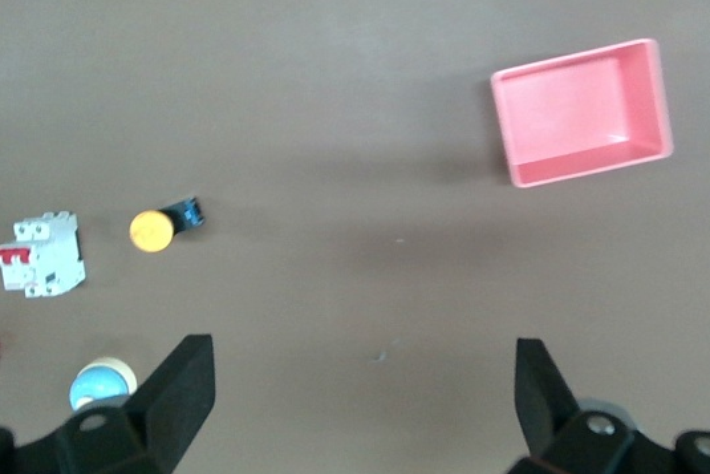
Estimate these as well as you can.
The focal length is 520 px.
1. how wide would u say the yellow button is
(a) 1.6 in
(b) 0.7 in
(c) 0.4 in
(a)
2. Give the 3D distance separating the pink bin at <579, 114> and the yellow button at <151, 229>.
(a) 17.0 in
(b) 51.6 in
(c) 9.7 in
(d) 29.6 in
(a)
